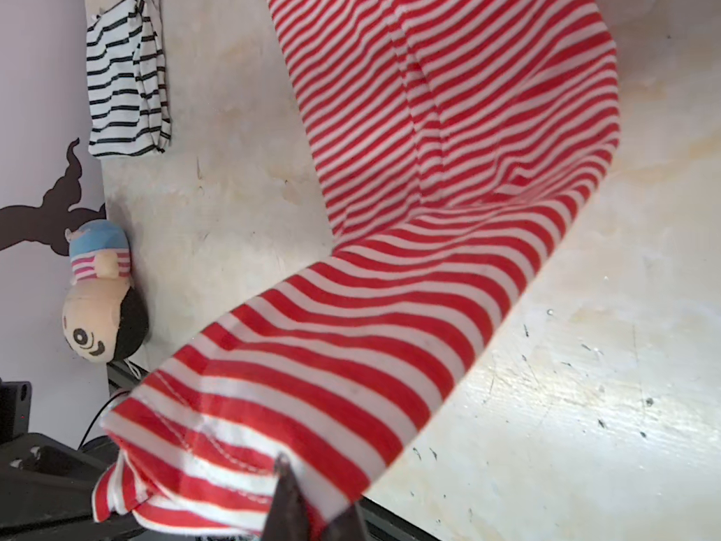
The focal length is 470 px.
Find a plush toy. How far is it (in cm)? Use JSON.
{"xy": [105, 323], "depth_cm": 57.3}
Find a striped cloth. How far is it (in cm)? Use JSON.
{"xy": [124, 46], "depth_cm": 53.5}
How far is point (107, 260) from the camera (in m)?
0.604
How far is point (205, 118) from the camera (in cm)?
47.7
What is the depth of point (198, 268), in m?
0.518
